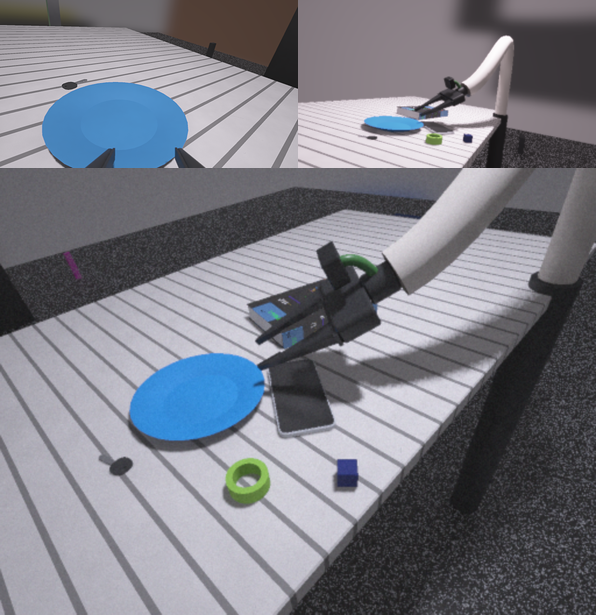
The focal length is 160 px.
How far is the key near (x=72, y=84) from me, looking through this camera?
It's 31.2 cm away.
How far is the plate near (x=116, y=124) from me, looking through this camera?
It's 22.9 cm away.
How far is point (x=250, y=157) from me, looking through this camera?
It's 21.4 cm away.
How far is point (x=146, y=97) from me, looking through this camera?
It's 29.3 cm away.
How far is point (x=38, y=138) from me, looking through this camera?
It's 19.5 cm away.
